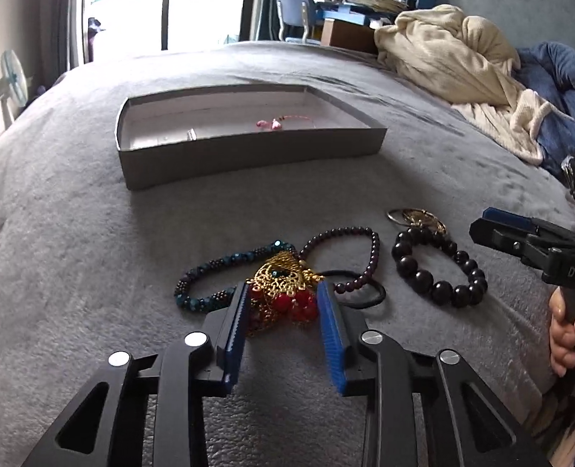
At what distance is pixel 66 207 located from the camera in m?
0.163

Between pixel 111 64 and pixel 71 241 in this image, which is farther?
pixel 111 64

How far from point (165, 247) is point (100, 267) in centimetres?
4.7

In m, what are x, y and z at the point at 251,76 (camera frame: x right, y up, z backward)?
(-0.083, 0.369, -0.535)

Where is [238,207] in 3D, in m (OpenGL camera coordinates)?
(-0.037, 0.020, -0.195)

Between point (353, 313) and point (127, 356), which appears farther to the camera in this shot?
point (353, 313)

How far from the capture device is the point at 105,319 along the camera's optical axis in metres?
0.108

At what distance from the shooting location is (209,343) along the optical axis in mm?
75

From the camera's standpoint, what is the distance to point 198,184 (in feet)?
0.682

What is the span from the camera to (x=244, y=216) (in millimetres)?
188

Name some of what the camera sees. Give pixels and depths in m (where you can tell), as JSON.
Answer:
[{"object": "cream blanket", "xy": [447, 58], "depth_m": 0.722}, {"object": "purple bead bracelet", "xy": [353, 250]}, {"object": "pink bracelet", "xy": [274, 123]}, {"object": "grey shallow box", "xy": [242, 152], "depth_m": 0.218}, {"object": "blue blanket", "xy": [570, 88]}, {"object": "black hair tie", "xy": [364, 297]}]

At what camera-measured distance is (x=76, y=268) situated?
0.413ft

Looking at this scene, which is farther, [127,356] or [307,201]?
[307,201]

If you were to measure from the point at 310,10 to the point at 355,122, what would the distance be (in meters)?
1.314

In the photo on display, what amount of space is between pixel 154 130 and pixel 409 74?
1135 mm

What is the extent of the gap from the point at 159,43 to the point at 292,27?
156.3 cm

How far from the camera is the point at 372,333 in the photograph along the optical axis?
0.258ft

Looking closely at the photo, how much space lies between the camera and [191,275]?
0.139m
